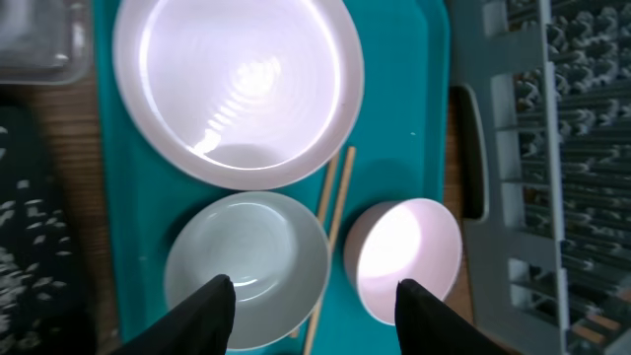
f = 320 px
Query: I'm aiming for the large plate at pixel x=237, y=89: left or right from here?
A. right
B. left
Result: B.
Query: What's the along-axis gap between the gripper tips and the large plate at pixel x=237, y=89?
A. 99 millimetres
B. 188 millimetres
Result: B.
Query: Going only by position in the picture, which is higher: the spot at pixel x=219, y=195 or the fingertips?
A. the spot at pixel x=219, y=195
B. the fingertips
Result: A.
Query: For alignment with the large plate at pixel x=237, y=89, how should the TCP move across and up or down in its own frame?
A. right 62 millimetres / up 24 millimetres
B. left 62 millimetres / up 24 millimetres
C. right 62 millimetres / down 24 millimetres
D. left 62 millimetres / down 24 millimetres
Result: B.
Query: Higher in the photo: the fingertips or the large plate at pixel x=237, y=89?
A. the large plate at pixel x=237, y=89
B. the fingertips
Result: A.
